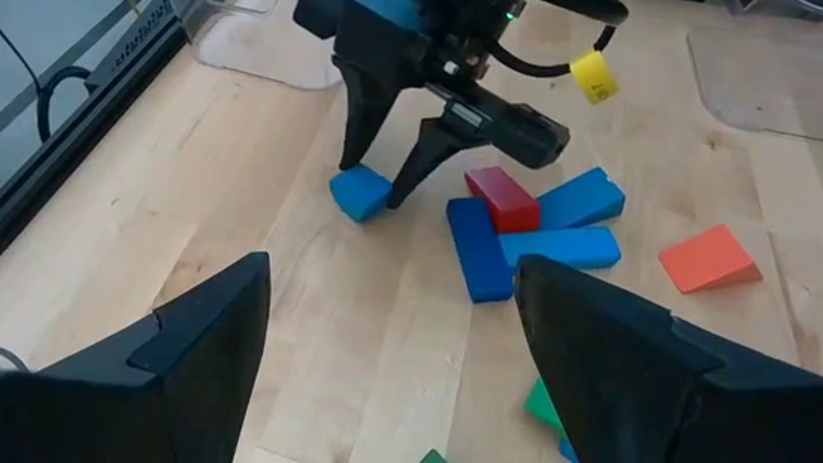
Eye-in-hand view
**Question:** Held up as a printed transparency and seen from its printed side, which side of the orange wedge would the red block at (x=502, y=200) be on, left or right?
**Answer:** Left.

**Question:** For the red block at (x=502, y=200) to have a larger x coordinate than the orange wedge, which way must the x-axis increase across the image: left or right?
**Answer:** Left.

